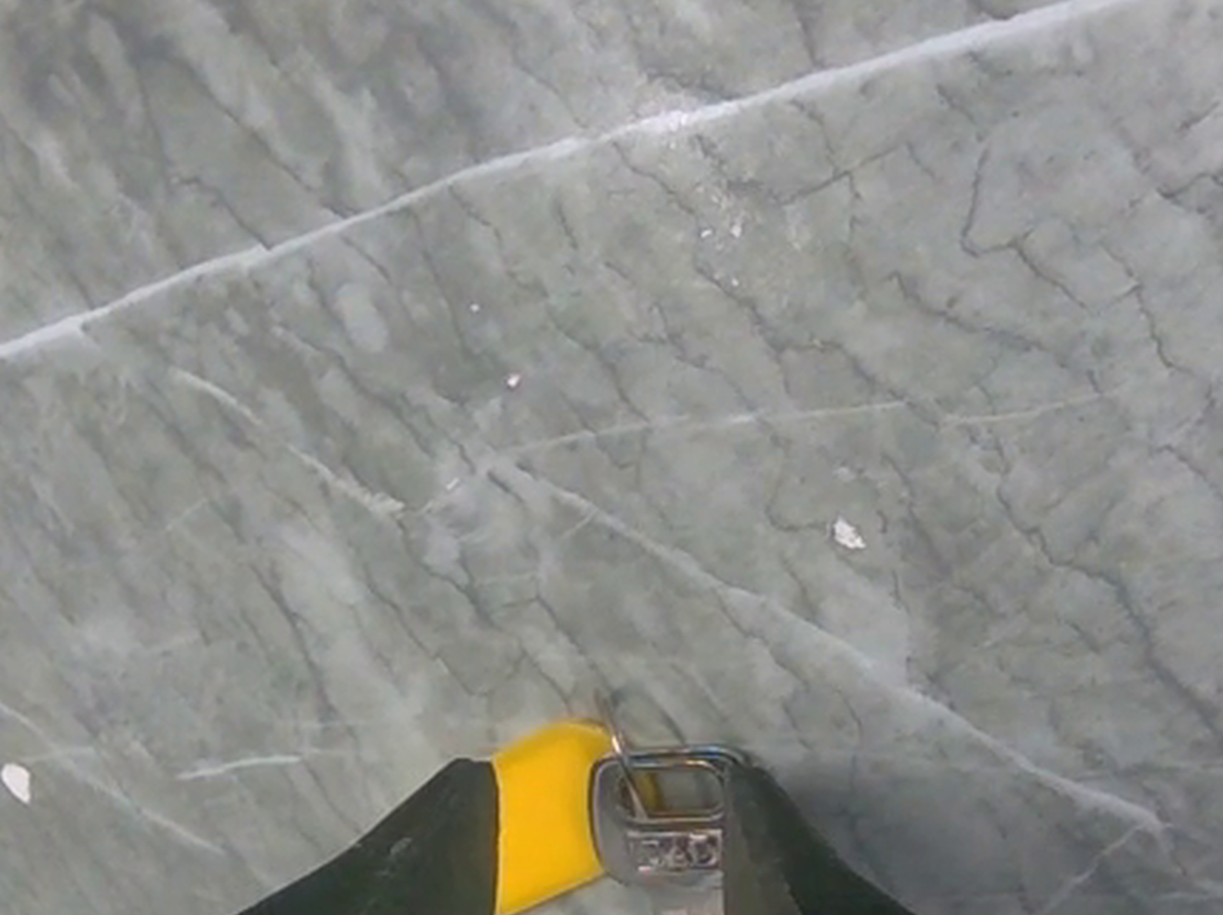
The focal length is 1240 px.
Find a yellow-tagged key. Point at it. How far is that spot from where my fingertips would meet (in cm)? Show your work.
Where the fingertips would meet: pixel (601, 788), depth ~ 14.9 cm
Yellow-tagged key: pixel (548, 865), depth ~ 17.3 cm
Forward = object depth - fingertip depth = 17.3 - 14.9 = 2.4 cm
Right of the fingertips ~ -0.8 cm
Down from the fingertips ~ 1.4 cm
Total distance = sqrt(forward**2 + right**2 + down**2) = sqrt(2.4**2 + (-0.8)**2 + 1.4**2) = 2.9 cm
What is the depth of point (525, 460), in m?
0.162
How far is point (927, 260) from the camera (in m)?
0.130
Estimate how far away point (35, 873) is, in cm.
24.9
